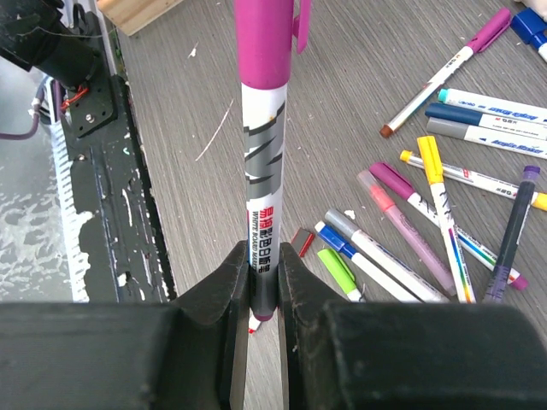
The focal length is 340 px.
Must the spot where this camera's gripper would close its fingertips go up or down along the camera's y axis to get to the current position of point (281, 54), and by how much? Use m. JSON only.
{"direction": "up", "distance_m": 0.049}

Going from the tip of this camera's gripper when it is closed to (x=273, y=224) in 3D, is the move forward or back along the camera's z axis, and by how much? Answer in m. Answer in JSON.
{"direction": "back", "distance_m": 0.050}

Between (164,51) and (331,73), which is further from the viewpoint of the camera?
(164,51)

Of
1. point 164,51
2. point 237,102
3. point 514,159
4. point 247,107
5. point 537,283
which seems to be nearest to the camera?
point 247,107

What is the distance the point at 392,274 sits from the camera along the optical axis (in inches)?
10.49

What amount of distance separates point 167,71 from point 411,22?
0.924ft

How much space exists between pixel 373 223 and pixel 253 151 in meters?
0.226

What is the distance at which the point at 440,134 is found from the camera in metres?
0.282

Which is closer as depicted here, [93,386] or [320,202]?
[93,386]

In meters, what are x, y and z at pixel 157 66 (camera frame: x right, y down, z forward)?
(-0.142, -0.183, 0.427)

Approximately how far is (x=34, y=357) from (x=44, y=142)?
1.779 ft

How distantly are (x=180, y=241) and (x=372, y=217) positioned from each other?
0.195 meters

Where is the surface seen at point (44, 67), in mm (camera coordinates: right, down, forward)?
(-276, -174, 409)

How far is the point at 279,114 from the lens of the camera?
78 mm

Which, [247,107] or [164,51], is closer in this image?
[247,107]

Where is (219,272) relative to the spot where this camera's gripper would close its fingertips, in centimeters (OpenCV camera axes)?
(-1.3, 0.2, -4.6)

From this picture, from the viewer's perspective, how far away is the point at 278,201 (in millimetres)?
95

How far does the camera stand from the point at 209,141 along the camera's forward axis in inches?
14.55

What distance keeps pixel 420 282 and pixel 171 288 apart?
23.9 centimetres

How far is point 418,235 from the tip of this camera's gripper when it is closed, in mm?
165

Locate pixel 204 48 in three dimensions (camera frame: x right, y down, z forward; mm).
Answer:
(-78, -195, 404)

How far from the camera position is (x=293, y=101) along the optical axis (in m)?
0.342

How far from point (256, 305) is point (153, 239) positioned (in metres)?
0.277

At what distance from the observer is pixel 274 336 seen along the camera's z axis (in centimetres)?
29.6

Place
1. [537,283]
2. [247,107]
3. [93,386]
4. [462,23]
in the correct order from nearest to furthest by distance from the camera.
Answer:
[93,386] < [247,107] < [537,283] < [462,23]

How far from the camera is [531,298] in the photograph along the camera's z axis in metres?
0.236

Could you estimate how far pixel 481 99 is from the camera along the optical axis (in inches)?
10.54
